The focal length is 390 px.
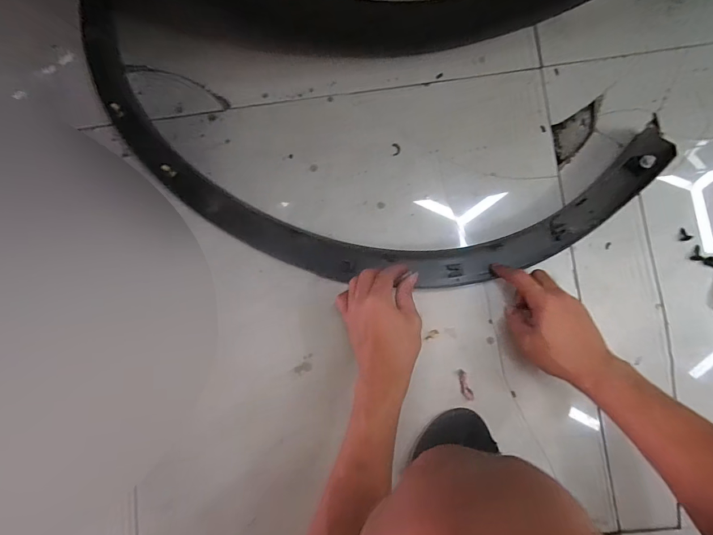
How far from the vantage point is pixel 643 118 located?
50.0 cm

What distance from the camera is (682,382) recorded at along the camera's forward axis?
469 millimetres

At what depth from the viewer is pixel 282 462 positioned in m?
0.542

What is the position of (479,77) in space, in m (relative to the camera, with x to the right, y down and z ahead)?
(0.172, -0.264, 0.526)

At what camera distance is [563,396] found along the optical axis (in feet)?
1.629

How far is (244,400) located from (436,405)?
25.1 cm

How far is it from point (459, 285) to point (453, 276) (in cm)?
1.4

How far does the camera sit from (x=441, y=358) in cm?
51.2

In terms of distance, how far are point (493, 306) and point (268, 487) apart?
379 mm

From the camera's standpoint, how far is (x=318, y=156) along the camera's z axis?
0.544m

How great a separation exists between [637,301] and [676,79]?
30.6 centimetres

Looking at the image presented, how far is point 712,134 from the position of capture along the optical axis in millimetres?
488

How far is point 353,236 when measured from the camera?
524mm

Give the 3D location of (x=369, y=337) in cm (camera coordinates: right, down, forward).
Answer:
(1.5, 7.5, 42.8)

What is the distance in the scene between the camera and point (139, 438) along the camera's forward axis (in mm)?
544

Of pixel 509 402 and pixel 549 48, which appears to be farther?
pixel 549 48

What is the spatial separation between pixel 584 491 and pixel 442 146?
472 millimetres

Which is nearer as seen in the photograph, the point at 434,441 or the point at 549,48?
the point at 434,441

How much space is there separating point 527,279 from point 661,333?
0.204 meters

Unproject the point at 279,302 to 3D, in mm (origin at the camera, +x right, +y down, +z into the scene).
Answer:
(-102, 45, 535)

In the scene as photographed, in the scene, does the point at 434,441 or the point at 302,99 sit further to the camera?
the point at 302,99
